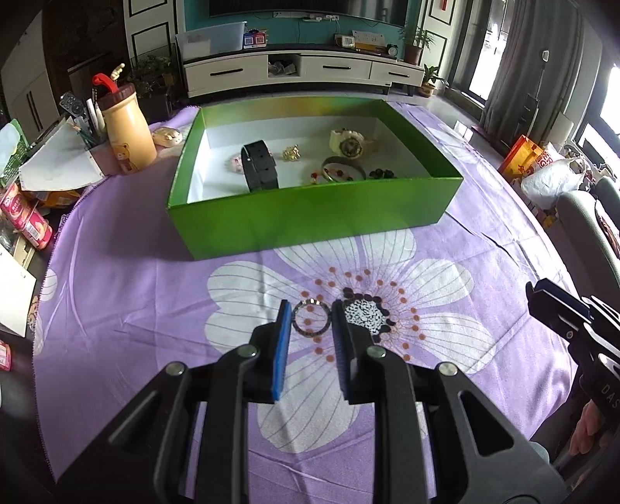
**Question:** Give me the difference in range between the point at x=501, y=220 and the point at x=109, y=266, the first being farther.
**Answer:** Approximately 8.5 centimetres

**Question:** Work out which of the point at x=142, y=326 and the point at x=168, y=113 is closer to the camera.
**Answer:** The point at x=142, y=326

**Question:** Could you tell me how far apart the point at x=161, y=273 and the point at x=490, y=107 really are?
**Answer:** Approximately 260.5 centimetres

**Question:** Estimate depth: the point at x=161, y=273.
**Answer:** Approximately 20.2 centimetres

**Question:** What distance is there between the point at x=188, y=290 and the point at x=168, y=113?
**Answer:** Approximately 164.5 centimetres

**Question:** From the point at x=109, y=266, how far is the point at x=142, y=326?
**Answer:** Approximately 9.5 centimetres

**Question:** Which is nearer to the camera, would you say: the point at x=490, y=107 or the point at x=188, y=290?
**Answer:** The point at x=188, y=290

